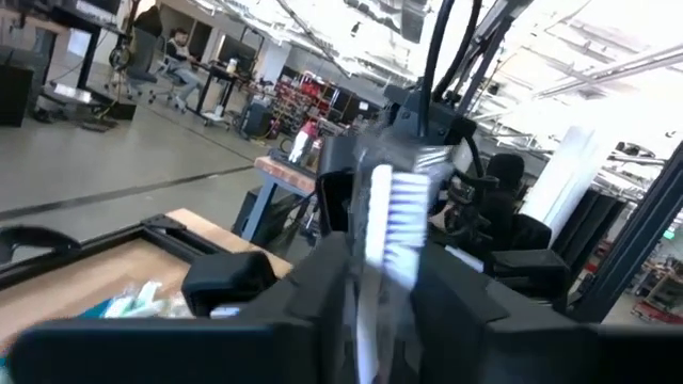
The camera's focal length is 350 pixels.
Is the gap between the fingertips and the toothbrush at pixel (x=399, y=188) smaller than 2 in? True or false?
true

